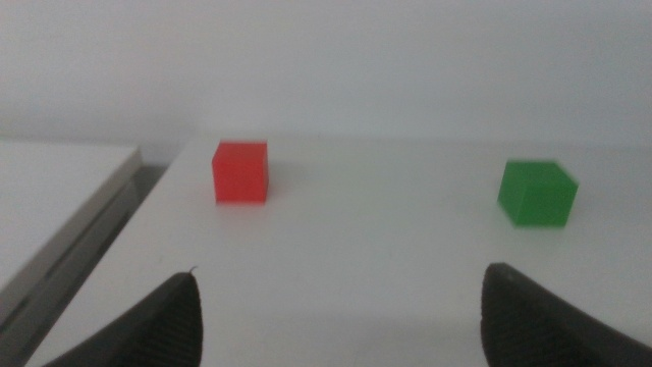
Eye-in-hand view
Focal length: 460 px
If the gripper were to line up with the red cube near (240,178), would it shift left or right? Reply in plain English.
Aligning the TCP with the red cube near (240,178) requires a shift to the left.
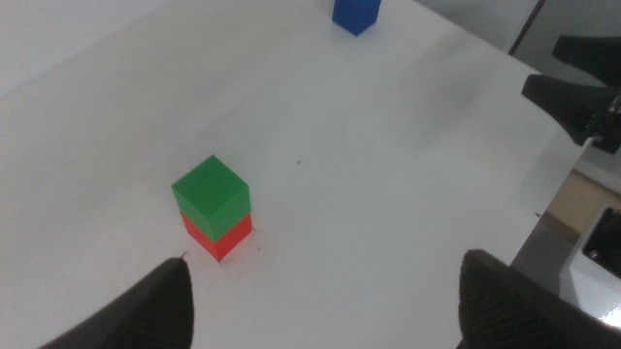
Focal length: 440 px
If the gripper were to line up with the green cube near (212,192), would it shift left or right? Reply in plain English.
Aligning the TCP with the green cube near (212,192) requires a shift to the left.
